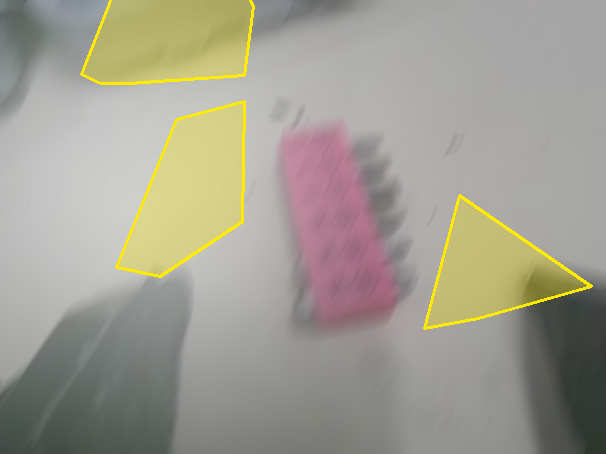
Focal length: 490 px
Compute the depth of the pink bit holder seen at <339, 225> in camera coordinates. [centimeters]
10 centimeters
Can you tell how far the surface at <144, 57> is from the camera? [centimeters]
15 centimeters
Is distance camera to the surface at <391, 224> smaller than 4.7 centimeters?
no
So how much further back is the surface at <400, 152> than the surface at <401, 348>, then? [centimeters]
3 centimeters
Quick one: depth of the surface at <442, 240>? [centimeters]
11 centimeters
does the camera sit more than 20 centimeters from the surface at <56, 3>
no
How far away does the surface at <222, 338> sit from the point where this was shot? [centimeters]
10 centimeters
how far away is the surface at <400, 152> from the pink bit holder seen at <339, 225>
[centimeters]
3 centimeters
